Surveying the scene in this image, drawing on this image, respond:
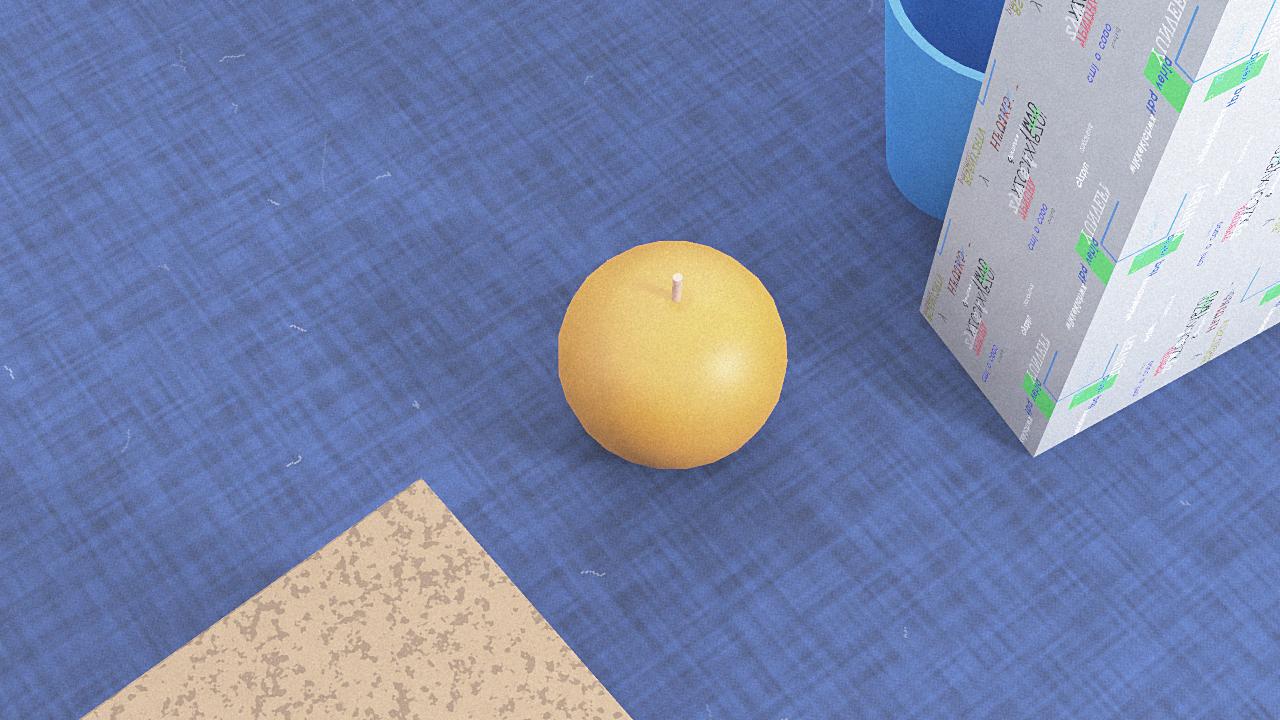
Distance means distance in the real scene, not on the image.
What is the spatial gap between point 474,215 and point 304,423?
8.6 cm

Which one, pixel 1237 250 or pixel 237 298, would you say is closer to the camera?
pixel 1237 250

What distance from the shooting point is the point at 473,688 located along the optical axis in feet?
1.372

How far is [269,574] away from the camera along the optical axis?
52.1 centimetres

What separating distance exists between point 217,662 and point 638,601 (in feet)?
0.446

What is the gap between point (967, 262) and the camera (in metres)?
0.527

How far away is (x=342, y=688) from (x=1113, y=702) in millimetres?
212

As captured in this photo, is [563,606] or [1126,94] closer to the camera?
[1126,94]

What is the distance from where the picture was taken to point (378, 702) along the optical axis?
16.38 inches

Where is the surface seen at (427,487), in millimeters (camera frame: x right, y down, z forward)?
(-49, 30, 443)

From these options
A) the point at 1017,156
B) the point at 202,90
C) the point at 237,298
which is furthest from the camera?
the point at 202,90

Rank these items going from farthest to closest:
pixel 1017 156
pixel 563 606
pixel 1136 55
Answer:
pixel 563 606
pixel 1017 156
pixel 1136 55

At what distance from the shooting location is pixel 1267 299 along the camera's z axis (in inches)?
21.45

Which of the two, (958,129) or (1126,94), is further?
(958,129)

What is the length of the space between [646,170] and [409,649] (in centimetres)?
21.7

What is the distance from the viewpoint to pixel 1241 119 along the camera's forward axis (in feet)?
1.407

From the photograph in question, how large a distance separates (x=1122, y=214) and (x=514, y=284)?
0.196 m

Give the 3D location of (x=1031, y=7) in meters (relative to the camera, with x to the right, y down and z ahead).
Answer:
(0.090, -0.081, 0.441)

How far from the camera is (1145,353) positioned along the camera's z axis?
1.719ft

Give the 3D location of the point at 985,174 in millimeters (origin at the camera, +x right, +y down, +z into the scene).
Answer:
(90, -48, 496)

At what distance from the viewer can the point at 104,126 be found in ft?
1.960

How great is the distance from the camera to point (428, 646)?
423mm

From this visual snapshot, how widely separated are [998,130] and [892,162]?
10.7 centimetres
